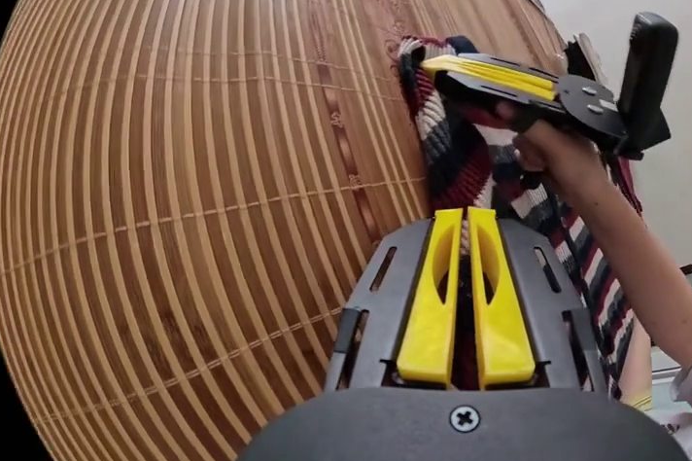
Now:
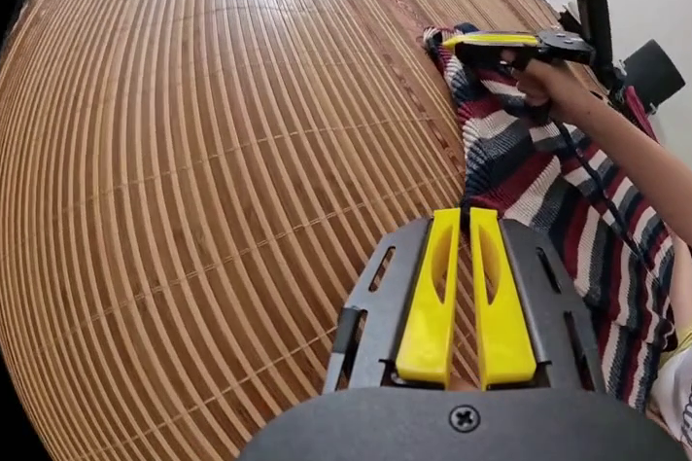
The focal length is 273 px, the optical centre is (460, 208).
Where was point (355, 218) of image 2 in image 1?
[214, 389]
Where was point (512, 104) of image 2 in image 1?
[497, 161]
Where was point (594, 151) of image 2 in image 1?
[577, 218]
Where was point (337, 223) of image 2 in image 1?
[189, 397]
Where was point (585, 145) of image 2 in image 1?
[570, 211]
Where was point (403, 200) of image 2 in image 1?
[294, 353]
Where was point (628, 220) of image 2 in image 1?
[598, 302]
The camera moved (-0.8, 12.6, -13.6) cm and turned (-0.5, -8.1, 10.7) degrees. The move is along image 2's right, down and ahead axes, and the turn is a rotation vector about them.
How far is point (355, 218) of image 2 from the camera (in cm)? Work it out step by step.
Same point in image 1: (214, 389)
Lens distortion: too large to triangulate
Depth by eye ~ 25.9 cm
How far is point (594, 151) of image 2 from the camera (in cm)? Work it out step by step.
Same point in image 1: (577, 218)
Lens distortion: too large to triangulate
Depth by eye ~ 76.5 cm
